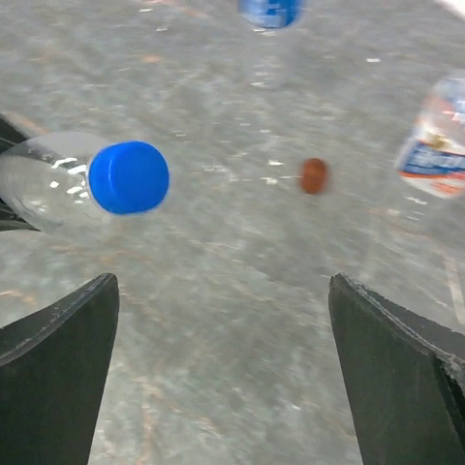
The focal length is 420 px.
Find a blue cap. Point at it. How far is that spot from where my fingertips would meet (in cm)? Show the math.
Where the fingertips would meet: at (224, 281), depth ≈ 15.0 cm
Blue cap: at (129, 176), depth ≈ 16.4 cm
Ahead = object depth - fingertip depth = 16.4 - 15.0 = 1.4 cm
Right of the fingertips ≈ -3.7 cm
Down from the fingertips ≈ -3.9 cm
Total distance = √(ahead² + right² + down²) = √(1.4² + (-3.7)² + (-3.9)²) = 5.6 cm
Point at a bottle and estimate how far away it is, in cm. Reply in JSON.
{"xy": [75, 181], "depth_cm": 18.7}
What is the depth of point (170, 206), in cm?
46.3
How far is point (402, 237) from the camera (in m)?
0.436
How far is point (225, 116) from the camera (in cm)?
51.0
